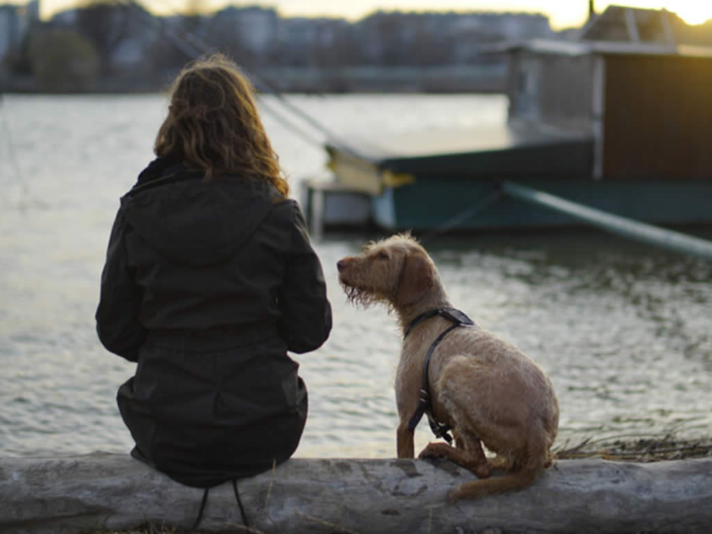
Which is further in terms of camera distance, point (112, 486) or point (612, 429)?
point (612, 429)

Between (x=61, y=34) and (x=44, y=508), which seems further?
(x=61, y=34)

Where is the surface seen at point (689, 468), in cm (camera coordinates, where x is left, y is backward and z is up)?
(-130, -386, -79)

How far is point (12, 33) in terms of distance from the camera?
23948mm

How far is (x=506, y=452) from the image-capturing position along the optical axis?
3610 millimetres

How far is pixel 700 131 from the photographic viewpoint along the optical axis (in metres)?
14.2

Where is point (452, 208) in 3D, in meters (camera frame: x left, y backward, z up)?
(-1.37, -14.08, 0.82)

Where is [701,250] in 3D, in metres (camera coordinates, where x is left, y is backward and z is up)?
(-3.13, -8.96, 0.15)

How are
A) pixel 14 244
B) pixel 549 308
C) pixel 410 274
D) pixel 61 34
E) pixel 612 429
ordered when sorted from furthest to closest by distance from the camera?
pixel 61 34 > pixel 14 244 > pixel 549 308 > pixel 612 429 > pixel 410 274

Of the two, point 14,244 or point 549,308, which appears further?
point 14,244

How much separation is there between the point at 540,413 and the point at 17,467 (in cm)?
193

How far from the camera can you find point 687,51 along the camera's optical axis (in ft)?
46.3

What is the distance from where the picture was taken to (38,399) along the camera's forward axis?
7191 mm

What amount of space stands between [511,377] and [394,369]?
856 mm

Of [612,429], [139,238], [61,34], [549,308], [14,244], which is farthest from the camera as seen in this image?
[61,34]

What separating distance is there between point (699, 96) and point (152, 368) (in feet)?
40.4

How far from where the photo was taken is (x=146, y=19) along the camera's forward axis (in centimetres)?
1361

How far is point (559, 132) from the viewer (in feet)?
50.5

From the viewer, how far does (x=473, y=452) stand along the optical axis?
3.75 m

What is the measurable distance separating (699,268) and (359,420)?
693 centimetres

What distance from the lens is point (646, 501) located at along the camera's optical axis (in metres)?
3.75

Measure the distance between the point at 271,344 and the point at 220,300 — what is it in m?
0.25

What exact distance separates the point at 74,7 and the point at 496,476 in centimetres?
8280
